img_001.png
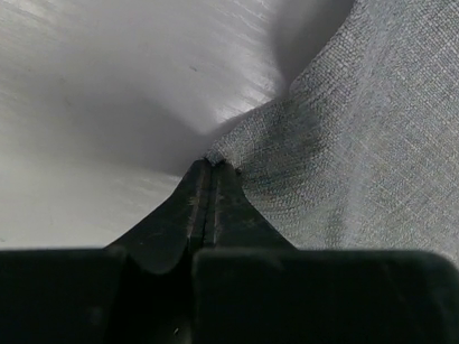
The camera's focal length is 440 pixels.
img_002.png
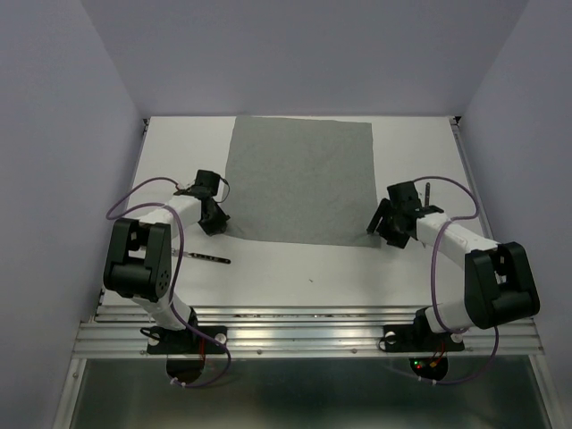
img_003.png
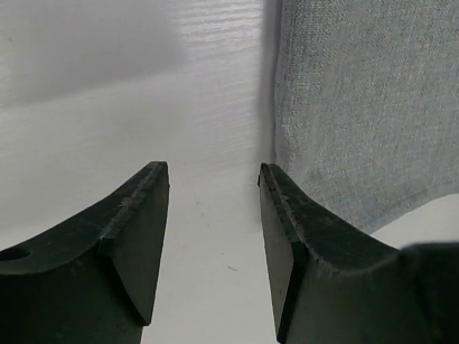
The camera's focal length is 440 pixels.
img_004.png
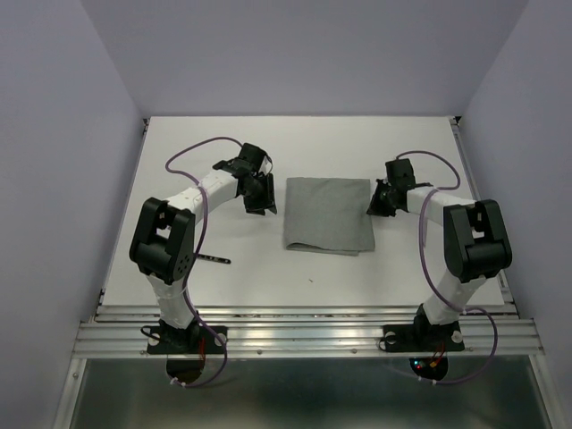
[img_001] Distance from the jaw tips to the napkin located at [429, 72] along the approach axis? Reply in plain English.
21 millimetres forward.

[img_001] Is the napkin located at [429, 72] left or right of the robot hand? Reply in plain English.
It's right for the napkin located at [429, 72].

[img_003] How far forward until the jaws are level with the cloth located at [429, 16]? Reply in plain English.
About 87 millimetres, forward only.

